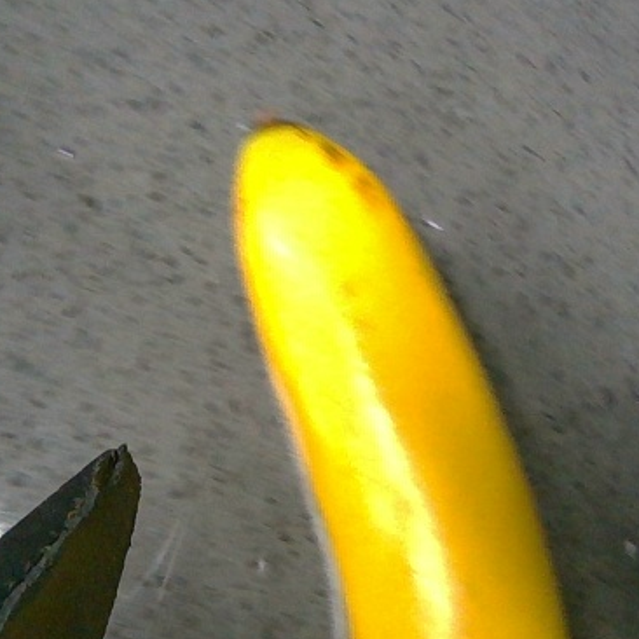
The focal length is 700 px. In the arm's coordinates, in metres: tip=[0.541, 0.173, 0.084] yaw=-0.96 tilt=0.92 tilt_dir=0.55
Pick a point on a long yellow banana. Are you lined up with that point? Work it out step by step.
Long yellow banana: at (377, 374)
Where the gripper would land if lowered straight down: (383, 474)
Error right in the picture ≈ -0.002 m
Error up in the picture ≈ 0.017 m
Picture right, in the arm's axes = (cos(yaw), sin(yaw)) = (cos(-0.96), sin(-0.96)) = (0.574, -0.819)
Picture up, in the arm's axes = (-sin(yaw), cos(yaw)) = (0.819, 0.574)
Move = error right × picture right + error up × picture up = -0.002 × (0.574, -0.819) + 0.017 × (0.819, 0.574) = (0.013, 0.011) m
New position = tip + move = (0.541, 0.173) + (0.013, 0.011) = (0.554, 0.184) m
Length of the move = √(0.013² + 0.011²) = 0.017 m
Lined up (within 0.02 m)? 0.017 < 0.02, so yes
